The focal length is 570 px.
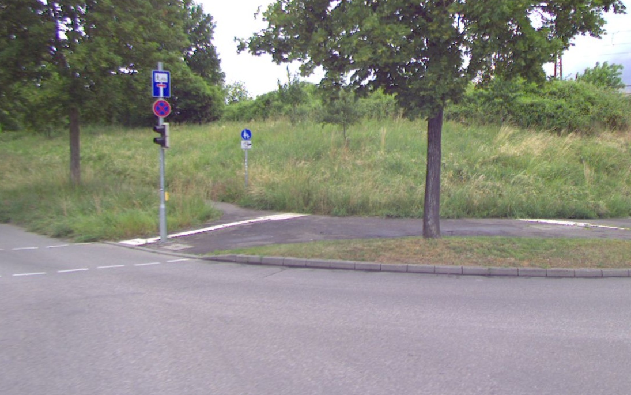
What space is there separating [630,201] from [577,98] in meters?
12.6

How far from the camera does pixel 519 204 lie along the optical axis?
18.4m

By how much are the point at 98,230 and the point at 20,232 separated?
11.0ft

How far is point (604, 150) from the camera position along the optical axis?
25.0 meters

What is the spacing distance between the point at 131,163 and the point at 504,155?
18.1 m

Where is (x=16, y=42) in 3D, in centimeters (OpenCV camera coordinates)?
(-965, -485, 1940)

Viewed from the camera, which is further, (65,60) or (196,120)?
(196,120)

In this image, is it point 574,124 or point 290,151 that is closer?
point 290,151

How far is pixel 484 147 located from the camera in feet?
85.3

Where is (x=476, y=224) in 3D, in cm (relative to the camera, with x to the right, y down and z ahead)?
(473, 75, 1648)

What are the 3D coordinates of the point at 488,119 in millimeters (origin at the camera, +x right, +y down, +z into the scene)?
(10151, -4408, 32684)

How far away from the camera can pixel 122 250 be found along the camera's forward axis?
13654 millimetres

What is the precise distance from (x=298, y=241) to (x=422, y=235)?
9.37 ft

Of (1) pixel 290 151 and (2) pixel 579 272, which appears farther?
(1) pixel 290 151

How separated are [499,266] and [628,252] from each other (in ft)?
10.2

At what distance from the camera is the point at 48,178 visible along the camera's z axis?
25179 mm

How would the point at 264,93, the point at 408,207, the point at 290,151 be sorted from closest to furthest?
the point at 408,207 < the point at 290,151 < the point at 264,93

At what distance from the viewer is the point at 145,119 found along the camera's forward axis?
52.6 meters

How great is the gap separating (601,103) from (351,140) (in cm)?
1509

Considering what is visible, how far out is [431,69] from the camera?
10.3 meters

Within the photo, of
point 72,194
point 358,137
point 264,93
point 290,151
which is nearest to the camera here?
point 72,194

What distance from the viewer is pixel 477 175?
21602 millimetres

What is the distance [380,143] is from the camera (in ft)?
90.6
